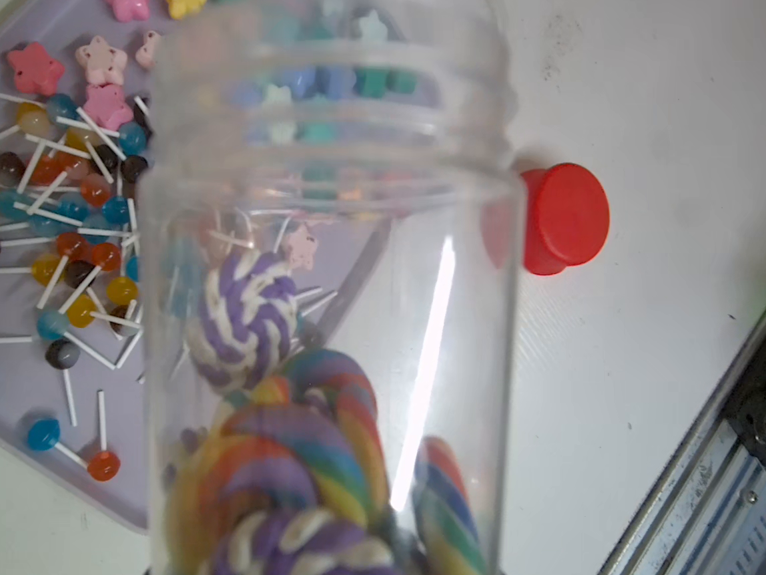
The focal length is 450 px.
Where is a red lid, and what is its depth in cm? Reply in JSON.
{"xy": [568, 213], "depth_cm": 30.0}
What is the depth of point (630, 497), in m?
0.35
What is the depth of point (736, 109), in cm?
39.2
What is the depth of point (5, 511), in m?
0.22
